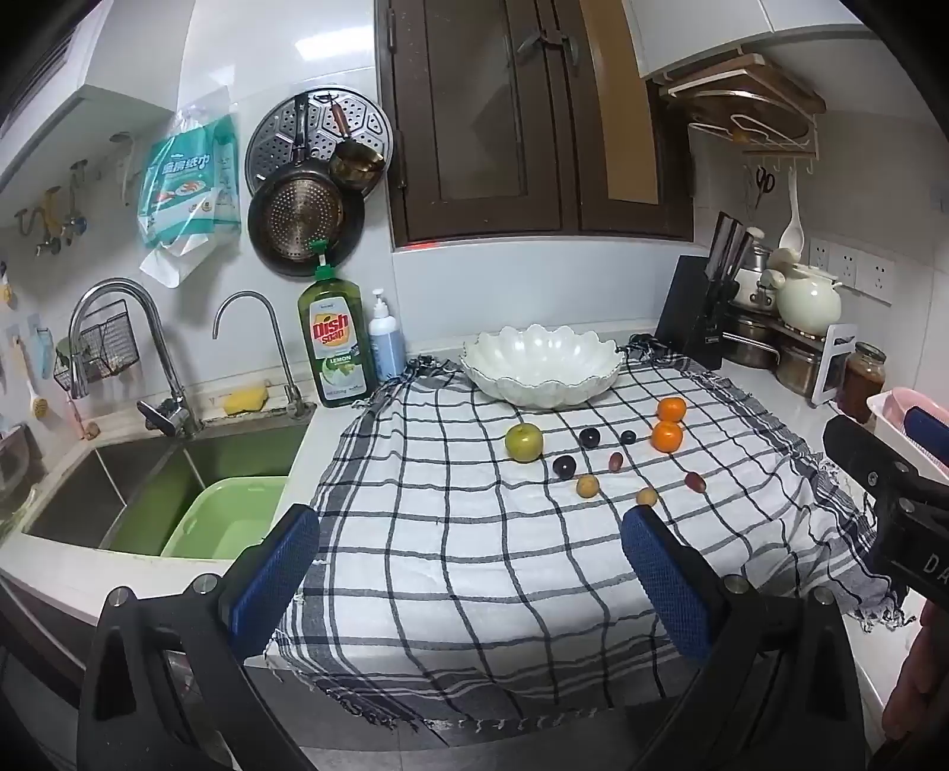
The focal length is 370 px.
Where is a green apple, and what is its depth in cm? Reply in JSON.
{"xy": [524, 442], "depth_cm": 43.5}
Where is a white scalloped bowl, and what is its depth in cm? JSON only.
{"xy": [541, 366], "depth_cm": 69.4}
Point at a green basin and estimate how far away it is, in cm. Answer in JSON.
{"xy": [232, 516], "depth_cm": 63.1}
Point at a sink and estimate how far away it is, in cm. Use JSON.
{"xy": [161, 481], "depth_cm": 50.5}
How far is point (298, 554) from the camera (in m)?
0.089
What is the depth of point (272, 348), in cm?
67.5
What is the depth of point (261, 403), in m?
0.668
